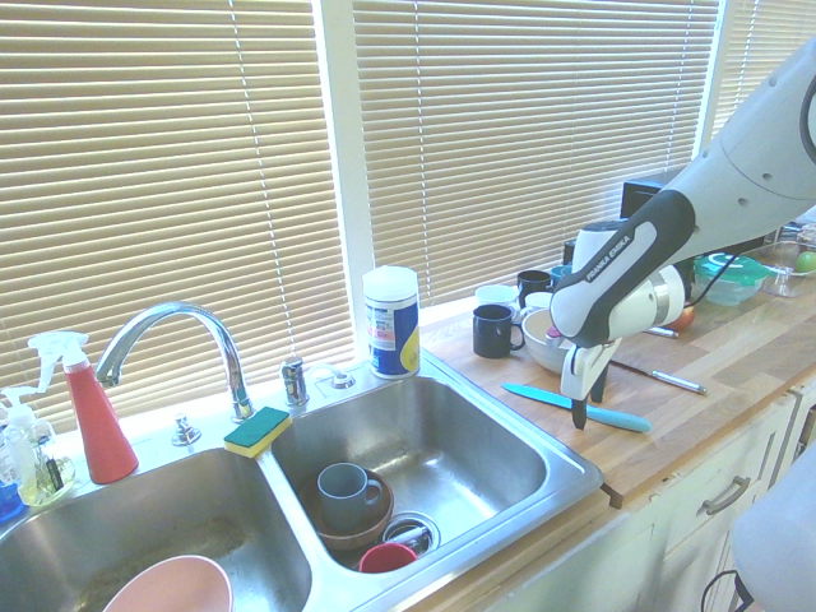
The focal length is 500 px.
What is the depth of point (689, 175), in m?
0.501
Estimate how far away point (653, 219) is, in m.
0.516
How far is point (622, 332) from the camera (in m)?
0.650
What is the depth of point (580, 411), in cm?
83.0
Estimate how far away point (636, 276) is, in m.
0.549
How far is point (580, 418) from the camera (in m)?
0.841
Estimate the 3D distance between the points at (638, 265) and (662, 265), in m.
0.024
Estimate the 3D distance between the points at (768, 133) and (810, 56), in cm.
5.9
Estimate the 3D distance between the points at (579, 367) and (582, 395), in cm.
4.9
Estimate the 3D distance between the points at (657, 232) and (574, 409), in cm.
40.7
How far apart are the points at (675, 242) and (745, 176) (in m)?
0.083
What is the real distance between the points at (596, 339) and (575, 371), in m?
0.131
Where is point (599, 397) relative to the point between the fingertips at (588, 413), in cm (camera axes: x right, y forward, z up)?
2.7, 1.8, 2.6
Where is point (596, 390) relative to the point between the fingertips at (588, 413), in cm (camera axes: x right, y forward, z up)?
2.0, 1.7, 3.8
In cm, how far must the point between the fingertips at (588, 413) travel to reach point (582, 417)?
6.3
